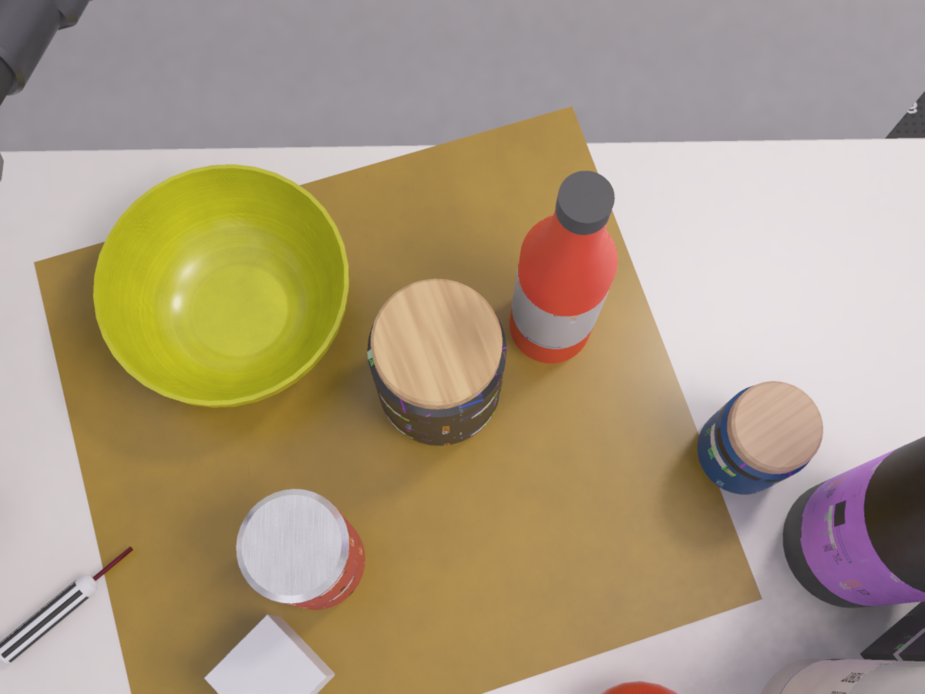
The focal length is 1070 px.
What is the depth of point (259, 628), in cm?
67.4
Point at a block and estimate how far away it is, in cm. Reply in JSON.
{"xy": [270, 663], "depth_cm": 66.8}
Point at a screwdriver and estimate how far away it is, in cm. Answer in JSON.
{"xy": [52, 613], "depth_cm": 71.4}
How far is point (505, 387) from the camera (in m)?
0.773
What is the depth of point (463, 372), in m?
0.648
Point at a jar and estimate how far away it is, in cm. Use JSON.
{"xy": [760, 437], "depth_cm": 66.6}
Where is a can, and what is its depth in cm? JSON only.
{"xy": [300, 550], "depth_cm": 62.0}
